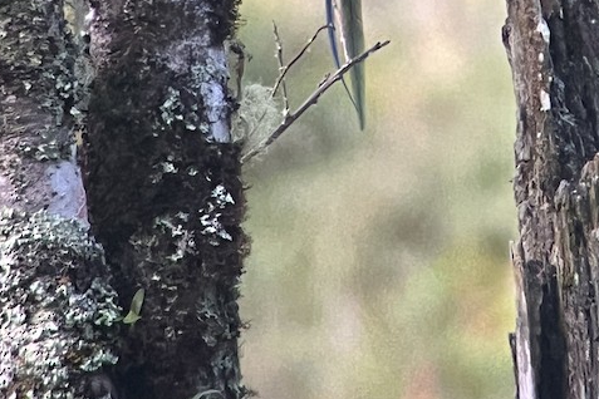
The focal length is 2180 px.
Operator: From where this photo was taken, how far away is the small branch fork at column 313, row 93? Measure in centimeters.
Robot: 224.1
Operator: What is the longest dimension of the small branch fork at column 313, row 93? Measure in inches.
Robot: 6.7
